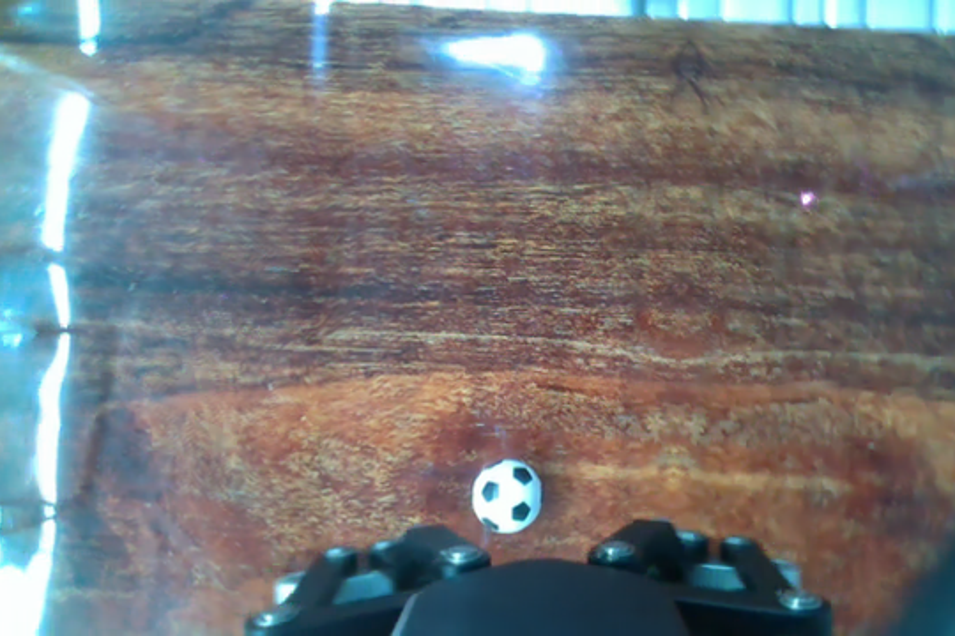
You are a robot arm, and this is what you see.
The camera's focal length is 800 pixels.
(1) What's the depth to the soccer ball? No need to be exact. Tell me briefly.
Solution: From the lens, the soccer ball is about 15 inches away.
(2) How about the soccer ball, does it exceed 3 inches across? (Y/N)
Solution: N.
